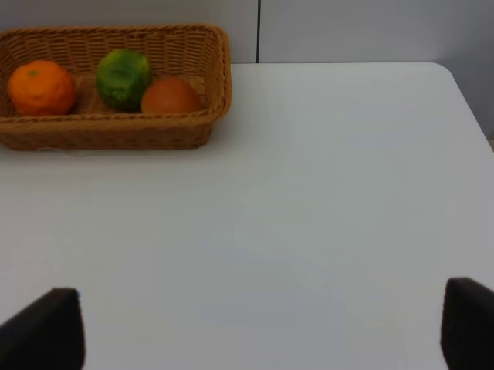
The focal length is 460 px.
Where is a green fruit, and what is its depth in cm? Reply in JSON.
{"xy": [124, 77], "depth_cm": 54.3}
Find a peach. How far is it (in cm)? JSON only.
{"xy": [170, 95], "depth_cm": 53.2}
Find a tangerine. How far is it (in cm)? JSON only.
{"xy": [41, 86], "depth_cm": 53.3}
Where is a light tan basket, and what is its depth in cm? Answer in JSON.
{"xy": [116, 133], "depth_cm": 51.7}
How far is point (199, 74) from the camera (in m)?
0.643
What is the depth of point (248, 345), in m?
0.389
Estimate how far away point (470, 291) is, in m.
0.107
